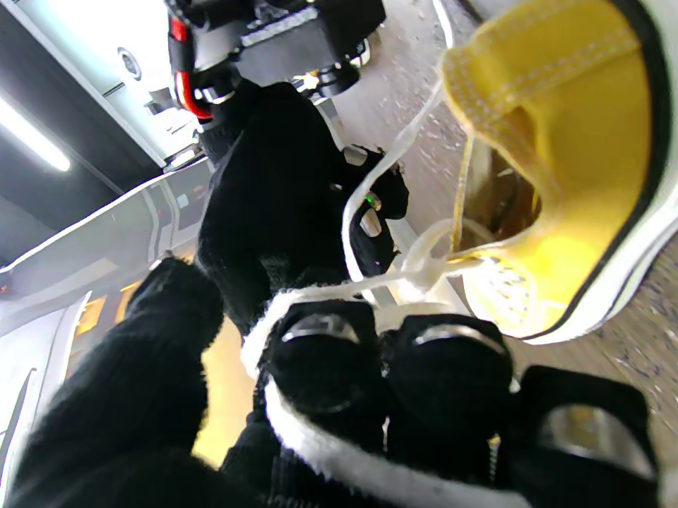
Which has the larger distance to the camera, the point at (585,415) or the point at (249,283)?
The point at (249,283) is further away.
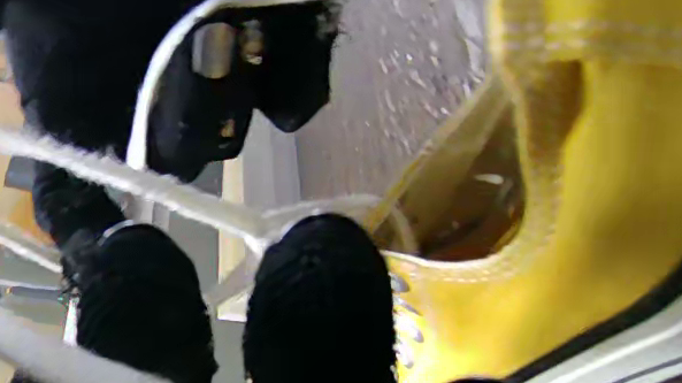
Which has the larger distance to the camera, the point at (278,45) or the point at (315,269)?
The point at (278,45) is further away.
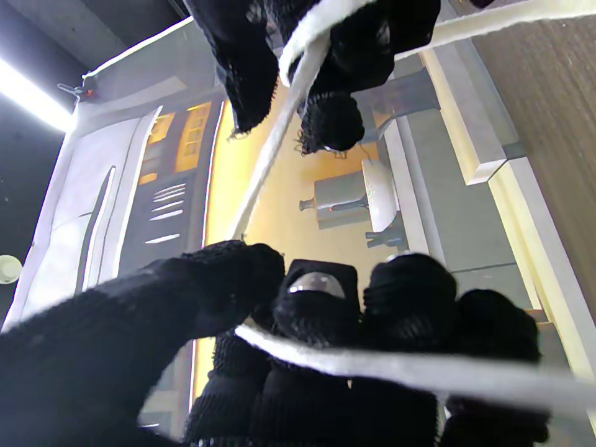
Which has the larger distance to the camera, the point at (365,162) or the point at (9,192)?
The point at (9,192) is further away.
